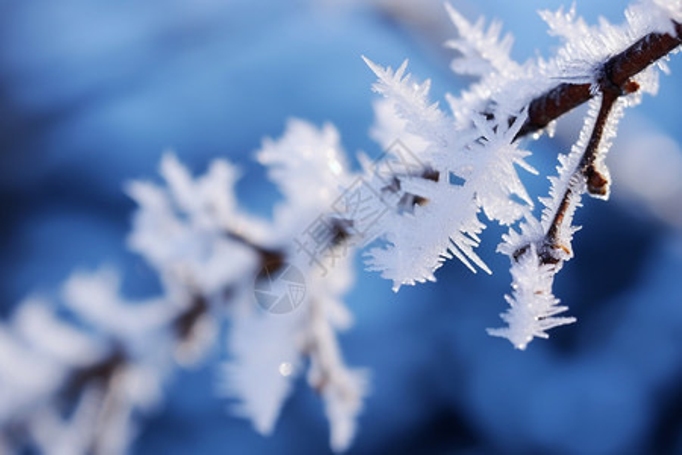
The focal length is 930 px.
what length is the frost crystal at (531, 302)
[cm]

I'd say 1.5 centimeters.

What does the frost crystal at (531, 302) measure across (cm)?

Looks like 1.0 centimeters.

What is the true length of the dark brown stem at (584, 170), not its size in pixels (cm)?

Roughly 2.8 centimeters at its longest.

